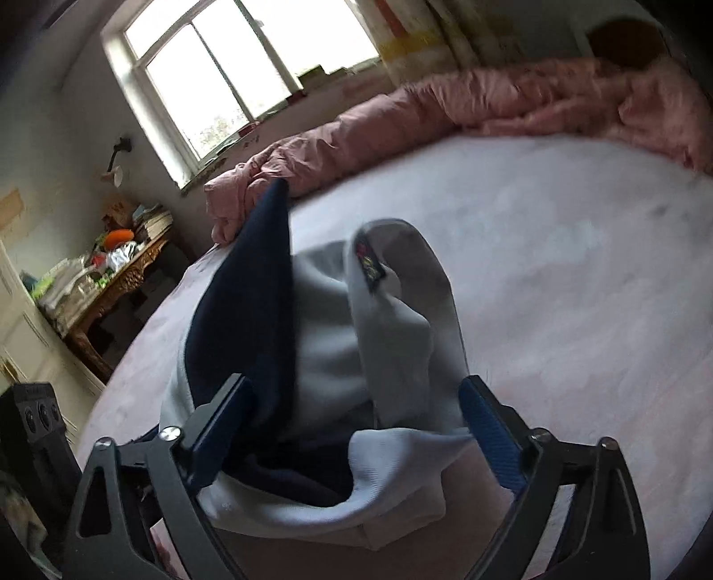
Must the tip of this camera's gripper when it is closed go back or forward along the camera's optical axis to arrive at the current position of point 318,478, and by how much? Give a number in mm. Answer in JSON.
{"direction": "back", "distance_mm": 24}

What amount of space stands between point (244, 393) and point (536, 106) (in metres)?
0.782

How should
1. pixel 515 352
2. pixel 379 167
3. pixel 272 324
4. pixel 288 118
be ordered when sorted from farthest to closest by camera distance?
pixel 288 118, pixel 379 167, pixel 515 352, pixel 272 324

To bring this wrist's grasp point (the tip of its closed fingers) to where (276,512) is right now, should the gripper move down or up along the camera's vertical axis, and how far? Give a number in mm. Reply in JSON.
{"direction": "down", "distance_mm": 56}

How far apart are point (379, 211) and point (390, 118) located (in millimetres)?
493

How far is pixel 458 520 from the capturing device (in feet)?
0.331

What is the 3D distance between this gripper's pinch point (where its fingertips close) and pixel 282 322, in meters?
0.045

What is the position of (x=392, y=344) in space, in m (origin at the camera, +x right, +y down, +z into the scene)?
(0.015, 0.017, 0.108)

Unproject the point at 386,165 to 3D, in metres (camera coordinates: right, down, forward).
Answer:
(0.088, -0.384, 0.709)

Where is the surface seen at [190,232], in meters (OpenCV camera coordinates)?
(-0.977, -0.407, 1.378)

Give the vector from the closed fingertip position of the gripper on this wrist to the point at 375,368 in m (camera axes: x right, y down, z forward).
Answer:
(0.007, -0.009, -0.021)

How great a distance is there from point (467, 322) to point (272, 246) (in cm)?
15.1

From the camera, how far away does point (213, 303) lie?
140 mm

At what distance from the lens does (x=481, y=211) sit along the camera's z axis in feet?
1.024

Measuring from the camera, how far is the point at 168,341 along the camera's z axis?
0.484 metres

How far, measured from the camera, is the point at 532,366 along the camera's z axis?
145mm

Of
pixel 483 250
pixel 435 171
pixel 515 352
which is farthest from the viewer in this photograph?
pixel 435 171

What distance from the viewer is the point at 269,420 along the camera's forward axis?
10.7cm

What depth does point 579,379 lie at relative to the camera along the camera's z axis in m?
0.119

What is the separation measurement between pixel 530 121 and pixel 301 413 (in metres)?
0.716

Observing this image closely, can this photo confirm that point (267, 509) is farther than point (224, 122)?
No

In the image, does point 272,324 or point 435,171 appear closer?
point 272,324

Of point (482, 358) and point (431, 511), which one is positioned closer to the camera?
point (431, 511)

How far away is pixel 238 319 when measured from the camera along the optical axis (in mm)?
135

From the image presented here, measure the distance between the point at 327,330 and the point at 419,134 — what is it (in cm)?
82.0

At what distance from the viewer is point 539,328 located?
0.162m

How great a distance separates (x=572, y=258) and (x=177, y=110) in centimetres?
188.3
